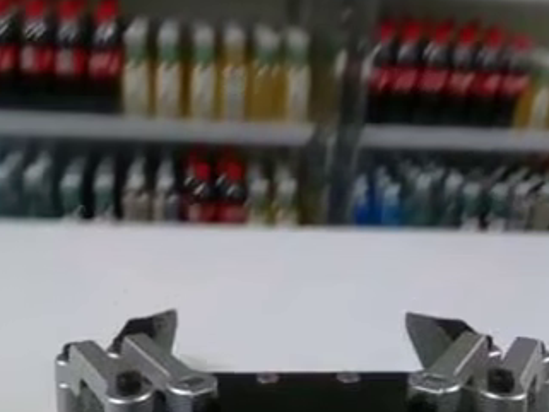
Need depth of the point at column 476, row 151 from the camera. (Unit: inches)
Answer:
Looks like 65 inches.
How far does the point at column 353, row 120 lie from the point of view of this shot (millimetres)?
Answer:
Estimated at 1226 millimetres.
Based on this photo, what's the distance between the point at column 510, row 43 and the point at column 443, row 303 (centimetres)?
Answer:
It comes to 111 centimetres.
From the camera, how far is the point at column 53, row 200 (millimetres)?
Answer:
Roughly 1290 millimetres from the viewpoint.
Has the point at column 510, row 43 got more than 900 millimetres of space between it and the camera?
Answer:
yep
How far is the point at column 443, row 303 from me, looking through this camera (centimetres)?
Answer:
That's 50 centimetres.
